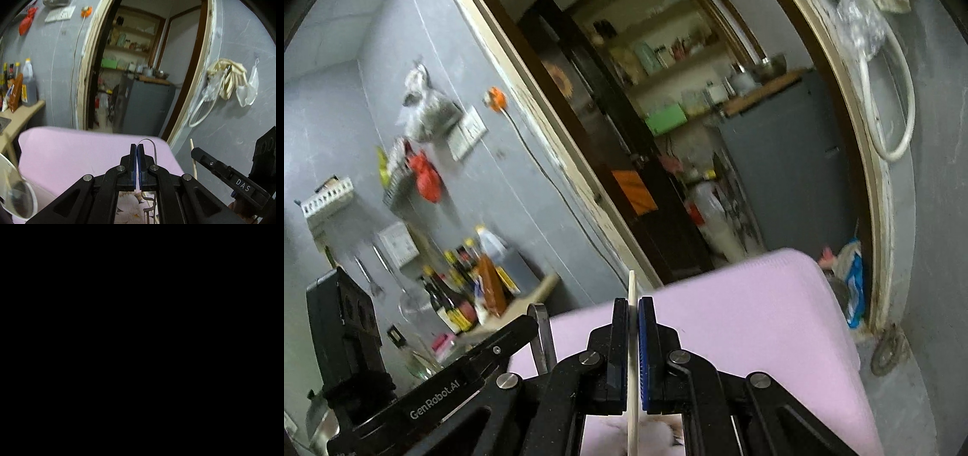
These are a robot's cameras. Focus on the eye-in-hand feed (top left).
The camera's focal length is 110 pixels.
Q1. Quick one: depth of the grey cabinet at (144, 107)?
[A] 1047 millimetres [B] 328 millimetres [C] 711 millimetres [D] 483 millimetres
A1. [A]

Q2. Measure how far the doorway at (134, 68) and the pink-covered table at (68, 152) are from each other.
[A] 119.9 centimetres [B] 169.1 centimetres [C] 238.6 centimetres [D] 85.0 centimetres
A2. [B]

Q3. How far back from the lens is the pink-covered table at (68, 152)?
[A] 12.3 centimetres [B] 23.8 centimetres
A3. [B]

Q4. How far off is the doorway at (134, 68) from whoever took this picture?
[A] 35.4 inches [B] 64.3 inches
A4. [B]

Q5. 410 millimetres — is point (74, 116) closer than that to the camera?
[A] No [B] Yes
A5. [A]

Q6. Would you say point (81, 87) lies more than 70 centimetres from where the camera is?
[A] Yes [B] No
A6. [B]

